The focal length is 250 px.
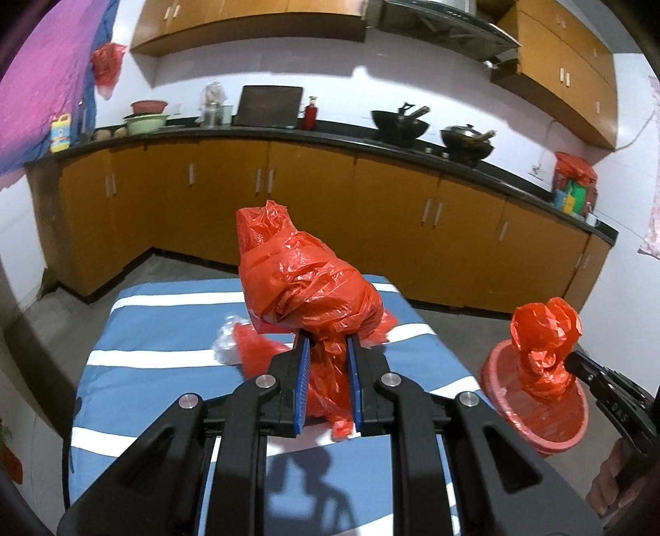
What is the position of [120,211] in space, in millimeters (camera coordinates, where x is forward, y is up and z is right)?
(972, 296, -1099)

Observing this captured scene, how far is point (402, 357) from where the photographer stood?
35.8 cm

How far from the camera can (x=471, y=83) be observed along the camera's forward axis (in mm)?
1152

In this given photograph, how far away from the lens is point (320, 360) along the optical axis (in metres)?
0.107

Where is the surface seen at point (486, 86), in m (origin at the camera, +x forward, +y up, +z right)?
(1.135, 1.227, 1.058)

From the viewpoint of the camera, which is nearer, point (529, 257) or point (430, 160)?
point (430, 160)

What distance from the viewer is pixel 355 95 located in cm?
131.0

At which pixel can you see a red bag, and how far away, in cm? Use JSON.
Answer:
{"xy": [305, 285], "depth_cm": 10.2}

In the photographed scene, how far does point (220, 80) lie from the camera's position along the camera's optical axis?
4.264 ft

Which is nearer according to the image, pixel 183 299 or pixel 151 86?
pixel 183 299

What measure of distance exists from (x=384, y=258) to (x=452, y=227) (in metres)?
0.363

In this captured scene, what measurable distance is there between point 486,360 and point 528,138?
1.808 m

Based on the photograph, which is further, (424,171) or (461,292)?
(461,292)

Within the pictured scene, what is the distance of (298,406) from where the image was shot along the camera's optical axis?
0.065 m

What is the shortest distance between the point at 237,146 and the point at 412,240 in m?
0.918

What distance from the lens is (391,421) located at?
0.196 feet

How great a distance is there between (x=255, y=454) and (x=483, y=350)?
137.3 centimetres

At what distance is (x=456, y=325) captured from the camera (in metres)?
1.247

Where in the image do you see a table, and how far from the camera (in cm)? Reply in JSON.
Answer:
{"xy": [144, 363], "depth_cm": 25.8}
